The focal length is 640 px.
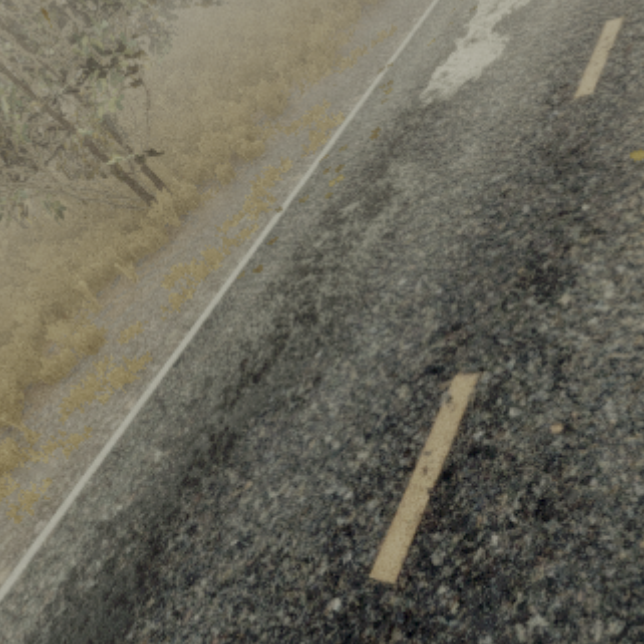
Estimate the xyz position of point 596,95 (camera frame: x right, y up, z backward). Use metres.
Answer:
(2.56, 2.06, -6.05)

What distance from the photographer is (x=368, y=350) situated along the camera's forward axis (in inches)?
197

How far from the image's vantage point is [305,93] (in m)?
12.0

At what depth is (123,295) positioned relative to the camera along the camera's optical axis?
9377mm

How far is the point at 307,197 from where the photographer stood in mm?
7964

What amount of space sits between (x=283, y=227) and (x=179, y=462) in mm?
3433

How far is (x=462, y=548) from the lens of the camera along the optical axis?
3.28 metres

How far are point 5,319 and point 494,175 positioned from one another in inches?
311

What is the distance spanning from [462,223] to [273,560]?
3288 millimetres

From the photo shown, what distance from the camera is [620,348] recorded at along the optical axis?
12.3ft

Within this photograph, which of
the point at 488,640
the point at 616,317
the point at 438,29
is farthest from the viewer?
the point at 438,29

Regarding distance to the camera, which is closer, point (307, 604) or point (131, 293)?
point (307, 604)

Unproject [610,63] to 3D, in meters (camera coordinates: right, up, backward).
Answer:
(2.81, 2.46, -6.37)

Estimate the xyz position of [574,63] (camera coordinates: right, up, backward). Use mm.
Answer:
(2610, 2608, -6765)

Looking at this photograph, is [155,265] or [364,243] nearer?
[364,243]

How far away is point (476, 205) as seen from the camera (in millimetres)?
5740

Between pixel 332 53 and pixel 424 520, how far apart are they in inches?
428

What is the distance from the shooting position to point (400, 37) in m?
11.4

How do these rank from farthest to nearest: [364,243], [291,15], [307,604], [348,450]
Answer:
1. [291,15]
2. [364,243]
3. [348,450]
4. [307,604]

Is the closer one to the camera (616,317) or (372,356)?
(616,317)

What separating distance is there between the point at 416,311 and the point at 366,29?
9.66 m

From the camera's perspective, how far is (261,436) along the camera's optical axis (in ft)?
16.1

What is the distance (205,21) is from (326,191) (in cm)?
1745
